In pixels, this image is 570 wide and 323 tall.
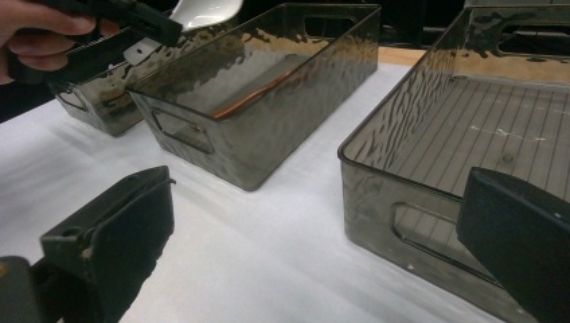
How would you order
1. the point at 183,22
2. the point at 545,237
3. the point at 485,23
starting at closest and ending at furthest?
the point at 545,237 < the point at 183,22 < the point at 485,23

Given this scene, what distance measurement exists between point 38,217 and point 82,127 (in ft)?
0.543

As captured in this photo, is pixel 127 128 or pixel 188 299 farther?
pixel 127 128

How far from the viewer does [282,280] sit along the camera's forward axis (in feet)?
0.626

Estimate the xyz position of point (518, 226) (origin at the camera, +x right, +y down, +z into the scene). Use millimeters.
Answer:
(53, 15, 66)

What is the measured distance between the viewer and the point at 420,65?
0.223 metres

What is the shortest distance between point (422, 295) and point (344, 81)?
224 mm

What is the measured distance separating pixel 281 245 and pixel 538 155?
0.214 meters

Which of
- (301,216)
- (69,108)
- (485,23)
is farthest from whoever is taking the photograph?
(69,108)

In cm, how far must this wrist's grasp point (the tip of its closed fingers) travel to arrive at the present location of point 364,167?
4.7

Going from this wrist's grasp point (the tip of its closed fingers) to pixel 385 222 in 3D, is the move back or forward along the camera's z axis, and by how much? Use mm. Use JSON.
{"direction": "forward", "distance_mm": 50}

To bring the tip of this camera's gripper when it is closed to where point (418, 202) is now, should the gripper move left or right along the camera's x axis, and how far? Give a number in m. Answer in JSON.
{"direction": "right", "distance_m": 0.054}

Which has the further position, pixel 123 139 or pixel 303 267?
pixel 123 139

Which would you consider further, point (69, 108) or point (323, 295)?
point (69, 108)

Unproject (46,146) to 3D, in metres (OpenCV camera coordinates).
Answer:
(-0.311, -0.020, 0.379)

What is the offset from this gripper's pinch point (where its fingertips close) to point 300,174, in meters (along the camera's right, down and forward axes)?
(0.005, 0.005, 0.150)

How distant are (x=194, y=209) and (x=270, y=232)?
7.5 centimetres

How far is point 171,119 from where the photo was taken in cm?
28.3

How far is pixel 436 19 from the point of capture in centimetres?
164.1

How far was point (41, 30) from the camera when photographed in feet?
0.778

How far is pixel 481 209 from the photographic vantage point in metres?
0.075

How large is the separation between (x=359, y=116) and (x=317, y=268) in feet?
0.588

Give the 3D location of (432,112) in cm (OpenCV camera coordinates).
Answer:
(14.7, -4.8, 29.0)

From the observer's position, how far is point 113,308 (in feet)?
0.208

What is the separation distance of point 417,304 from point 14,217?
1.188 feet

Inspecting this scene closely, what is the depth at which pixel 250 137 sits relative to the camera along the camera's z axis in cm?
22.7

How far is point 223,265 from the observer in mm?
206
